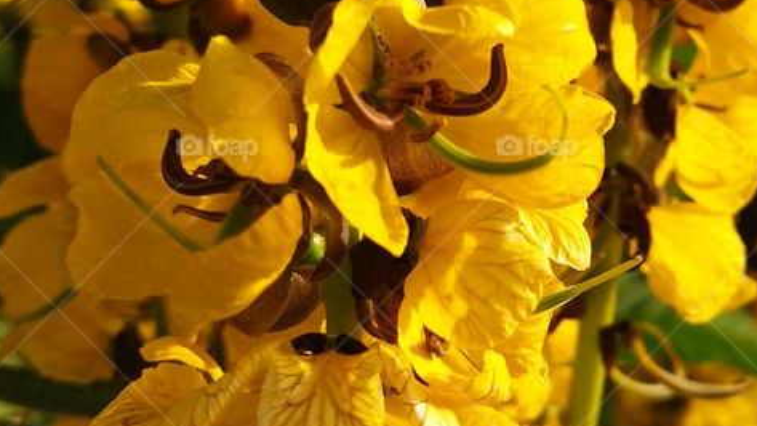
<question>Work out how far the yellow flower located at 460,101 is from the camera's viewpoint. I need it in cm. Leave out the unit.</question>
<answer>19.6</answer>
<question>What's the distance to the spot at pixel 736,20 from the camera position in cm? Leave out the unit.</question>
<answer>26.4</answer>
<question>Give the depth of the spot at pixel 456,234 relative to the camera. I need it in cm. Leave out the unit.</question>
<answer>19.4</answer>
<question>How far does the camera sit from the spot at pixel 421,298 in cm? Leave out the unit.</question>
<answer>19.5</answer>
